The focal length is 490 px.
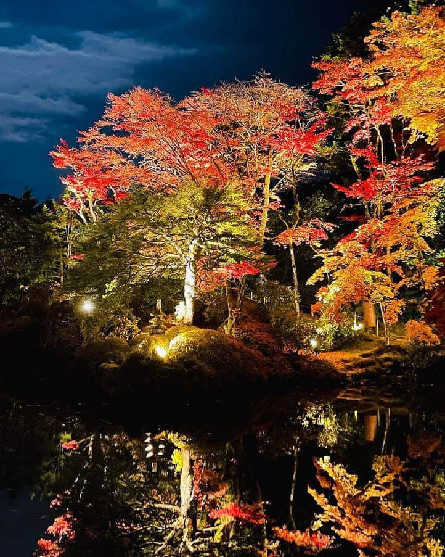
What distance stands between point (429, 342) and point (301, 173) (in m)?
7.91

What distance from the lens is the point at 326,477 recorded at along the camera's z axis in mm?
6336

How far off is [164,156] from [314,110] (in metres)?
5.59

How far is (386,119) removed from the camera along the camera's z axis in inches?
546

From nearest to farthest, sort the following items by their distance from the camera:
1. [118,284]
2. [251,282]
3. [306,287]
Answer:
[118,284] < [251,282] < [306,287]

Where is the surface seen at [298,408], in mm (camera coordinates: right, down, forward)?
(1605, 2738, 10603)

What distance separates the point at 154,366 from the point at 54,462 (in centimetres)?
456

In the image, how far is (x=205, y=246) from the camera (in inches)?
466

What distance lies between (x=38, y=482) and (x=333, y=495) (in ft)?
11.4

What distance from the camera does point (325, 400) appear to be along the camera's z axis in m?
11.7

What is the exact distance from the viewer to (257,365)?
1239 centimetres

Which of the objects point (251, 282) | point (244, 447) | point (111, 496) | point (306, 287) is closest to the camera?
point (111, 496)

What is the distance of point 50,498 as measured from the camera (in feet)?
18.1

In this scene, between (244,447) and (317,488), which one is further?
(244,447)

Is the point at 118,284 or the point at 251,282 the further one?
the point at 251,282

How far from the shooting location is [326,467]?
6.72 m

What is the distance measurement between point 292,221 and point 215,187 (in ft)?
28.2

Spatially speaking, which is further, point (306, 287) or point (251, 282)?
point (306, 287)

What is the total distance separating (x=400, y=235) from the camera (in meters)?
13.3

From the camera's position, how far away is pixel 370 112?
46.8ft

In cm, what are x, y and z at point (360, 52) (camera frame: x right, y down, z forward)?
(533, -874, 1835)

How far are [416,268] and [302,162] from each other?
18.1 feet

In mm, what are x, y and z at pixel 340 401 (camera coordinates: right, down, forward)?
(2730, 2833, 11539)
